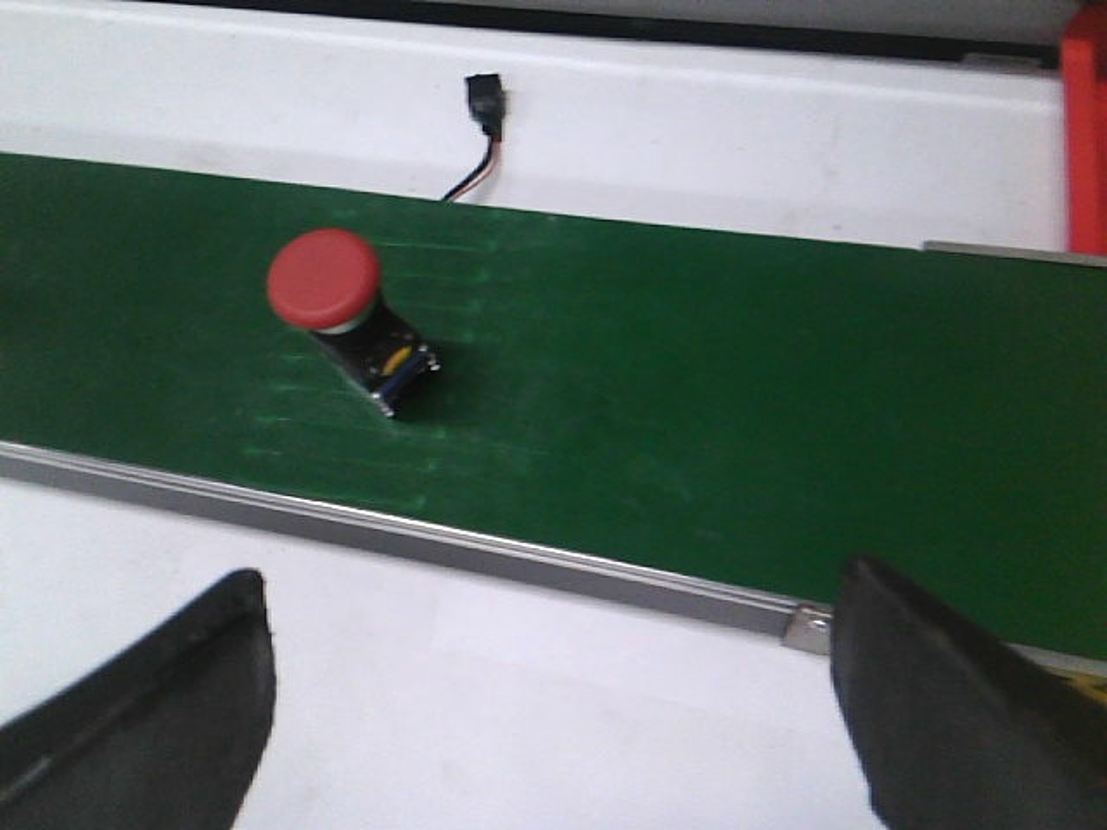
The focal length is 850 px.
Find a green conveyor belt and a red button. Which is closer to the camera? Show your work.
Green conveyor belt: pixel (744, 410), depth ≈ 32.3 cm
Red button: pixel (324, 275), depth ≈ 26.7 cm
Compare the depths: 26.7 < 32.3
Closer: red button
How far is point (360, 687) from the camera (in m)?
0.367
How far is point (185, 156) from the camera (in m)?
0.515
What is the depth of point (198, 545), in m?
0.404
